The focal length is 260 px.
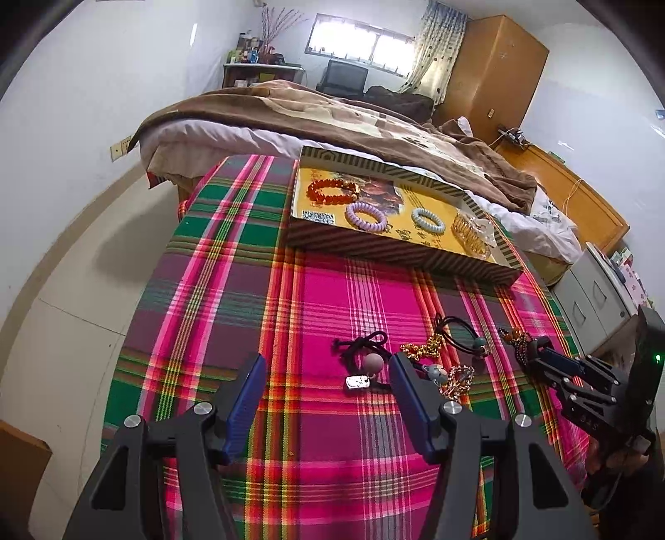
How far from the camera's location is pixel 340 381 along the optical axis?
0.170 metres

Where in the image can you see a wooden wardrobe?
(491, 71)

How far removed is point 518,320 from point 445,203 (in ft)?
0.883

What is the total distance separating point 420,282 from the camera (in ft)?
0.866

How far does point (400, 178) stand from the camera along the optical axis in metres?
0.420

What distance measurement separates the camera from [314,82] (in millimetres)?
2024

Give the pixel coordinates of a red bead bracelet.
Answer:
(333, 190)

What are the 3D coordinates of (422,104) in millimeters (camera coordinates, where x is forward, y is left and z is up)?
(1949, -934, 1873)

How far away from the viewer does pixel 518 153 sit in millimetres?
1451

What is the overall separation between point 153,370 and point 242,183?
10.56 inches

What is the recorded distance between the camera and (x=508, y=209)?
820 mm

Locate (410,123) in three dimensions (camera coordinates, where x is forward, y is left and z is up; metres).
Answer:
(1.615, -0.629, 1.302)

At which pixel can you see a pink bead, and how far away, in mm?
(373, 364), 173 mm

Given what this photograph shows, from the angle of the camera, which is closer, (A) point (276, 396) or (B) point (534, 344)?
(A) point (276, 396)

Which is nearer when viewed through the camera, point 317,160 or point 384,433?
point 384,433

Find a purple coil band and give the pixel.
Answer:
(366, 216)

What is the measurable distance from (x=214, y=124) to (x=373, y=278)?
64.1 cm

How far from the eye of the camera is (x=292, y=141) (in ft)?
1.986

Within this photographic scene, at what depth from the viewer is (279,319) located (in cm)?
19.2

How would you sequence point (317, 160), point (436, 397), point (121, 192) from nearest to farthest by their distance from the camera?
point (436, 397), point (317, 160), point (121, 192)

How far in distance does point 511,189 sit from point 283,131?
3.701ft
